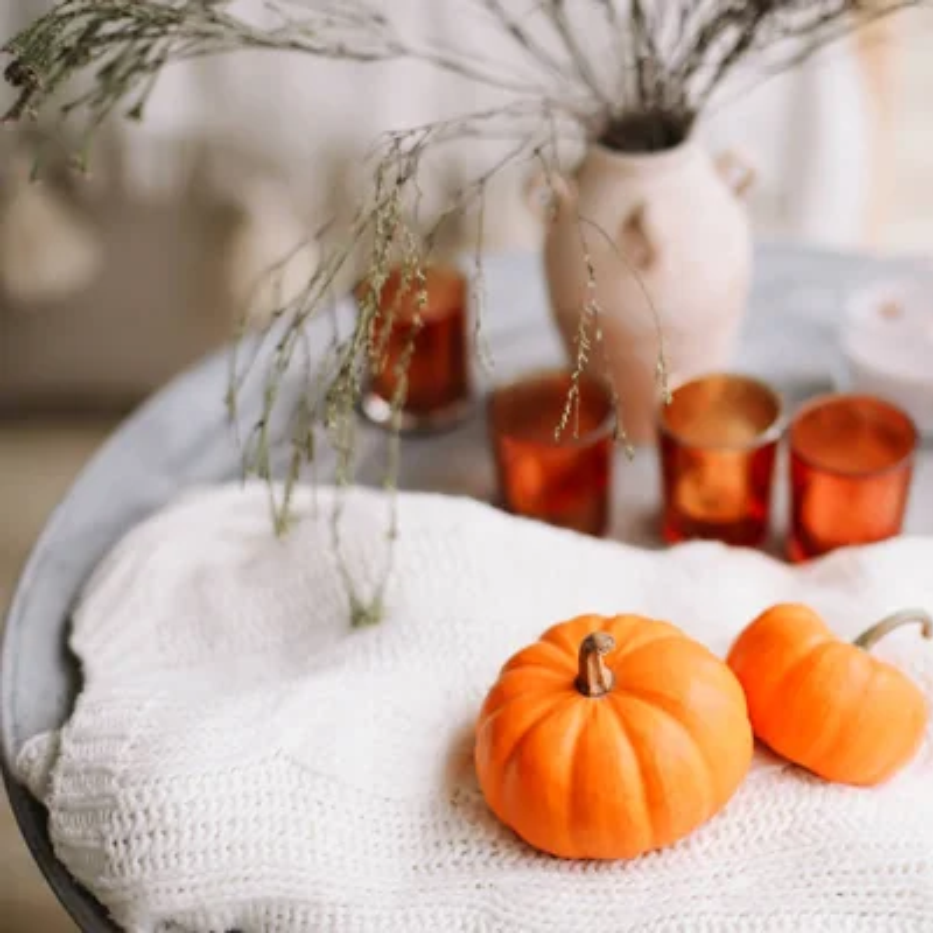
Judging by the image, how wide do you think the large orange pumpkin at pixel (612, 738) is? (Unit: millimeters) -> My estimate is 92 millimeters.
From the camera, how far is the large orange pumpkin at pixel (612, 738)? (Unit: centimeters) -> It's about 71.6 centimeters away.
